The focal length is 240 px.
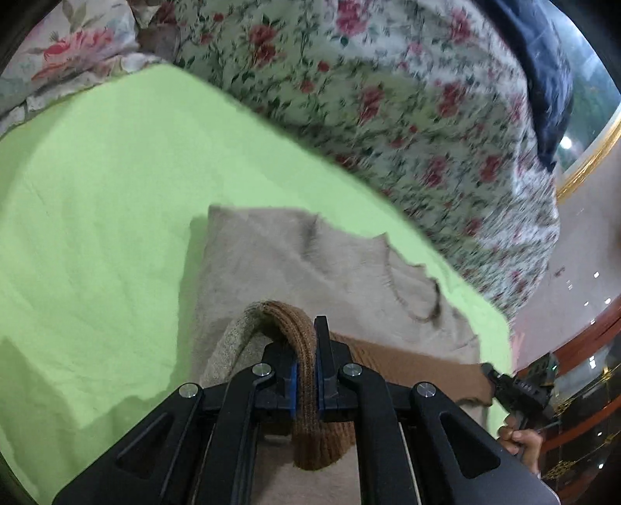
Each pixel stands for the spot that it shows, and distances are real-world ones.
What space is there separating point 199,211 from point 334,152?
0.22 meters

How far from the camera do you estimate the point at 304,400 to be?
0.08 metres

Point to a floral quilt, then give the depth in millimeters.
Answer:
(408, 101), 221 millimeters

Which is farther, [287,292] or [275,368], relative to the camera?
[287,292]

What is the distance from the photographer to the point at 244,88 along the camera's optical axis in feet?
0.75

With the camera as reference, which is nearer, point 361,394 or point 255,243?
point 361,394

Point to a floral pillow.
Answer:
[70, 51]

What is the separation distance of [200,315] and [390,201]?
0.33 meters

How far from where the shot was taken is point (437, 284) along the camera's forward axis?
12.98 inches

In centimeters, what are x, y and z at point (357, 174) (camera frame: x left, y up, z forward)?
(-7.2, 12.6, 32.3)

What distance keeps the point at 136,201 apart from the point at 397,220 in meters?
0.34

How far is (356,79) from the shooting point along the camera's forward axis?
20.3 cm

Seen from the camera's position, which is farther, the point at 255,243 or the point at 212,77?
the point at 212,77

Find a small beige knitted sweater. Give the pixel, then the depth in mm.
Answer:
(311, 268), 173 mm

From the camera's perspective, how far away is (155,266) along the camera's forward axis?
5.10 inches

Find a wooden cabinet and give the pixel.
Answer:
(582, 369)

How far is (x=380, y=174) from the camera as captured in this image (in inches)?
12.55

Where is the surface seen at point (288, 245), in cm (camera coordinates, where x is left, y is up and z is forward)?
(1.3, 1.2, 16.7)

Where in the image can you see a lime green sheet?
(97, 218)

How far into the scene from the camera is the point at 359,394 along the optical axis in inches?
2.65

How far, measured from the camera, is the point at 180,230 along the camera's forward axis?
148mm

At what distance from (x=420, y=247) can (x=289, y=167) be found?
10.34 inches

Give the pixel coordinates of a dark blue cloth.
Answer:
[543,70]
